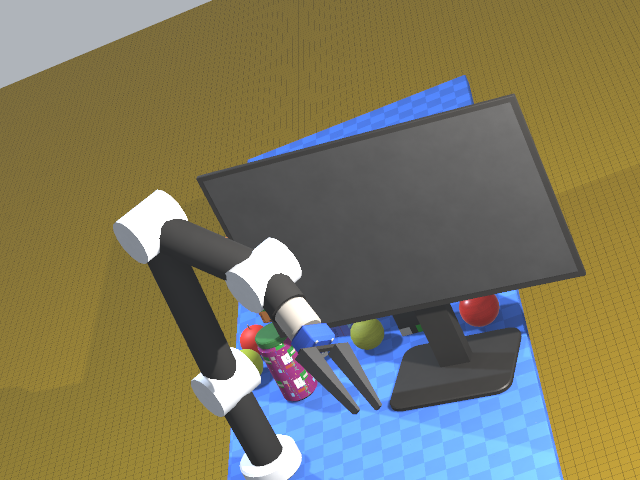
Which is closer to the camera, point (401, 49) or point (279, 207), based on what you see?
point (279, 207)

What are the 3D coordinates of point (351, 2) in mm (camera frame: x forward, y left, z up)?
(6484, -134, 1008)

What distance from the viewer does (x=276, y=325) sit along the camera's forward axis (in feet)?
8.637

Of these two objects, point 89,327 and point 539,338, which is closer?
point 539,338

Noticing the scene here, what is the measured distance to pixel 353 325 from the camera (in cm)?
275.7

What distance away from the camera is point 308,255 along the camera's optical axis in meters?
2.528

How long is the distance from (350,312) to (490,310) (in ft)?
0.833

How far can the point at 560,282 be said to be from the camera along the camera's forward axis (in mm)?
4109

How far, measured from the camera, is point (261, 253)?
225.3 cm

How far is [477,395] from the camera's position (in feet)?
8.243

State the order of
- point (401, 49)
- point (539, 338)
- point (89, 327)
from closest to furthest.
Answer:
point (539, 338)
point (89, 327)
point (401, 49)

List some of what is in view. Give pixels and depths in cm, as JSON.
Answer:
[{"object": "monitor", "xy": [412, 234], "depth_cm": 245.5}]

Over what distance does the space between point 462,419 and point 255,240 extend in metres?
0.450

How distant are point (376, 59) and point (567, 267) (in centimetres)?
352.9

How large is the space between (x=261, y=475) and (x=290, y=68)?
378.0 centimetres

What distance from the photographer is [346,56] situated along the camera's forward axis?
601.7cm

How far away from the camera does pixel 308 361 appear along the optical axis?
2.159 metres

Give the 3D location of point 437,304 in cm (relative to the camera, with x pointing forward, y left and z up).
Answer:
(252.6, -19.4, -10.7)
